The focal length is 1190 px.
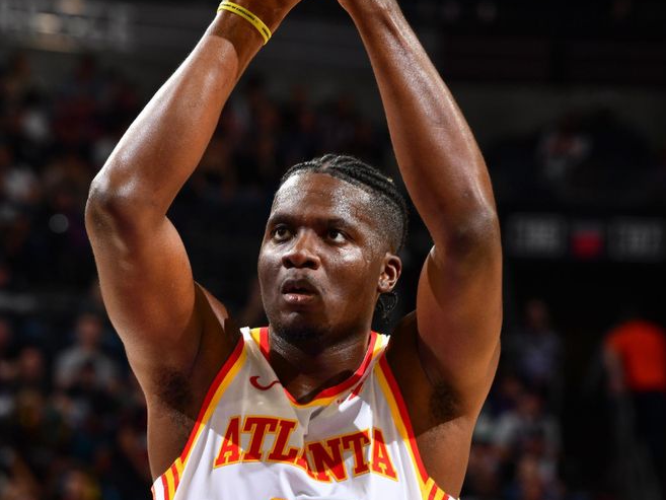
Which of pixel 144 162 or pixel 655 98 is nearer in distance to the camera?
pixel 144 162

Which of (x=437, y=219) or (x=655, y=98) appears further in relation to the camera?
(x=655, y=98)

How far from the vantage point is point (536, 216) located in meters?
15.0

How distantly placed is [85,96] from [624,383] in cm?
685

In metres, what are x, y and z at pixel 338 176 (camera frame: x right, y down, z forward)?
(0.01, -0.18, 2.92)

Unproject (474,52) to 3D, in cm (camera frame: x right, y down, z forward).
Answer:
(205, -286, 1727)

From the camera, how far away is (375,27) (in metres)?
2.69

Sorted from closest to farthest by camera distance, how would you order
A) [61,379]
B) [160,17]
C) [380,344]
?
[380,344] → [61,379] → [160,17]

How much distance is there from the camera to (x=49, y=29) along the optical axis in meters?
15.3

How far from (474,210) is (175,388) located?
0.82 meters

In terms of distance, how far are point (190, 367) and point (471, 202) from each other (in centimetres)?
77

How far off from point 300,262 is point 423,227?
454 inches

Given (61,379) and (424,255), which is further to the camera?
(424,255)

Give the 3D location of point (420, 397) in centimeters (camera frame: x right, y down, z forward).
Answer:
(21, 35, 284)

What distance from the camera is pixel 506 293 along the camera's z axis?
14.4 m

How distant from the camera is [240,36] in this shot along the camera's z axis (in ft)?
9.58

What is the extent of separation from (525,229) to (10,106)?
6.43 metres

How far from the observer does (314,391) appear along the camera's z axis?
9.58 feet

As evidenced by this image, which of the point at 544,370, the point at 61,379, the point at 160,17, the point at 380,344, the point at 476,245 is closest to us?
the point at 476,245

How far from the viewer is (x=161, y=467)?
2803 mm

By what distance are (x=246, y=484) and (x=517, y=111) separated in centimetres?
1535

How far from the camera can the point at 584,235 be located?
49.6ft

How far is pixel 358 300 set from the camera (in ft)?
9.45
